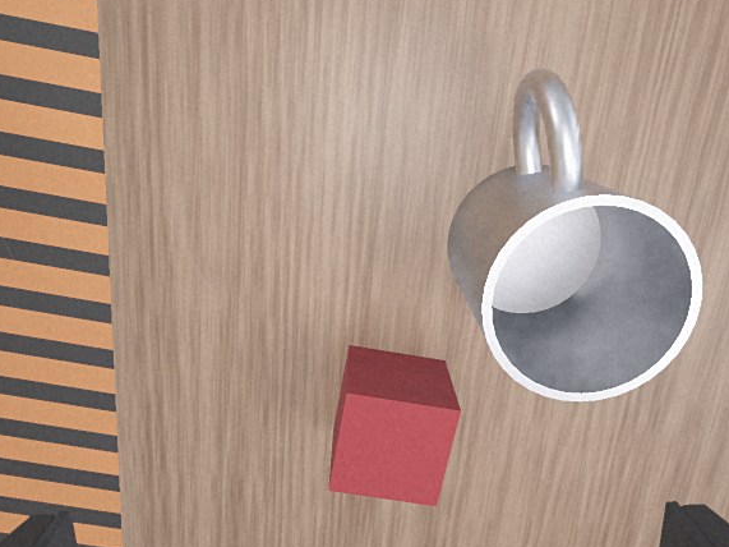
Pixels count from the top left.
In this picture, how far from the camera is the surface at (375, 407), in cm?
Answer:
22.5 centimetres
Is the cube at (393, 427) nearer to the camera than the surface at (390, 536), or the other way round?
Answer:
the cube at (393, 427)
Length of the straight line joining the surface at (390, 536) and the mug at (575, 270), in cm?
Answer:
16.1 centimetres
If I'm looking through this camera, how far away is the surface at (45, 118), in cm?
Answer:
23.6 centimetres
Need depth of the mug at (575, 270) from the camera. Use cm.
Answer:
25.2 centimetres
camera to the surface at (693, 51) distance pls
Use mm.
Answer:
230 millimetres
